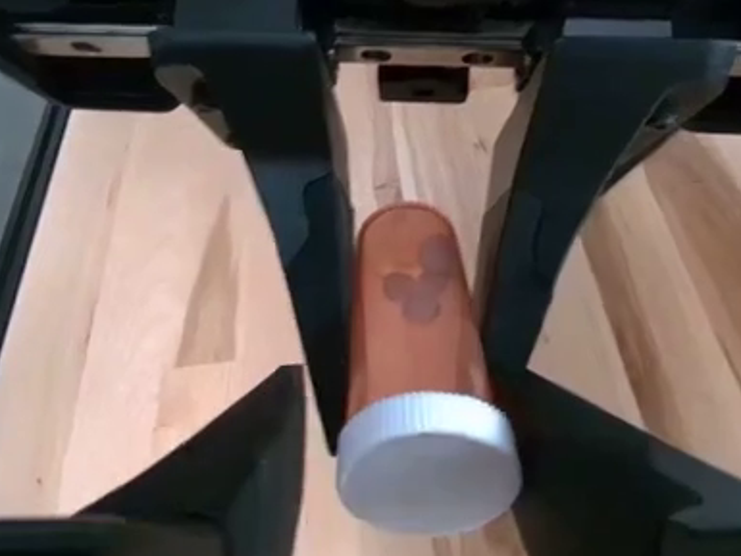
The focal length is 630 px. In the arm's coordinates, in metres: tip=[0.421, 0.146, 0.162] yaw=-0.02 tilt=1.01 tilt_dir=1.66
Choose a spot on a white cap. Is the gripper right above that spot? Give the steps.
White cap: pixel (428, 464)
Spot straight below the gripper: (410, 388)
Offset right in the image ≈ 0.002 m
Offset up in the image ≈ -0.018 m
Image right, in the arm's axes = (cos(yaw), sin(yaw)) = (cos(-0.02), sin(-0.02)) = (1.000, -0.020)
Image up, in the arm's axes = (-sin(yaw), cos(yaw)) = (0.020, 1.000)
Move = offset right * image right + offset up * image up = 0.002 * (1.000, -0.020) + (-0.018) * (0.020, 1.000) = (0.002, -0.018) m
New position = tip + move = (0.421, 0.146) + (0.002, -0.018) = (0.423, 0.128) m
Distance to move = sqrt(0.002^2 + (-0.018)^2) = 0.018 m
Lined up (within 0.02 m)? 0.018 < 0.02, so yes
